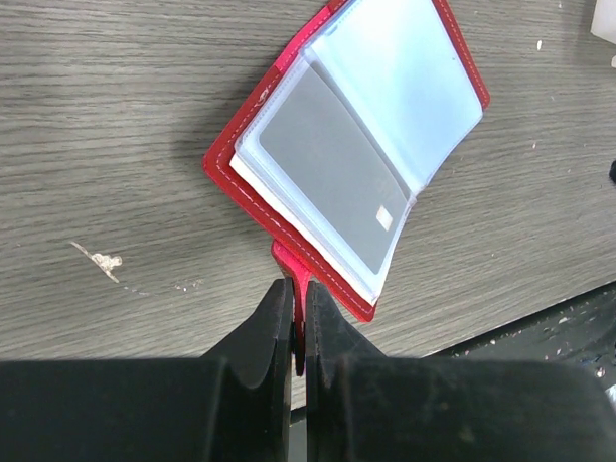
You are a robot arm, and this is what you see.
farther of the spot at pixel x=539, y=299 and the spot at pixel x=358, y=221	spot at pixel x=539, y=299
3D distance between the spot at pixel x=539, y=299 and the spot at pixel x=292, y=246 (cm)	25.4
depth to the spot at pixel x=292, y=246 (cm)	16.6
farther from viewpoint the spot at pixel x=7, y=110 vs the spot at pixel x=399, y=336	spot at pixel x=399, y=336
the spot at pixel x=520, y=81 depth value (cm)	27.0
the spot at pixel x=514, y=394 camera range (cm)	3.2
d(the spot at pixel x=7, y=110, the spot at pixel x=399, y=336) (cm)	22.2
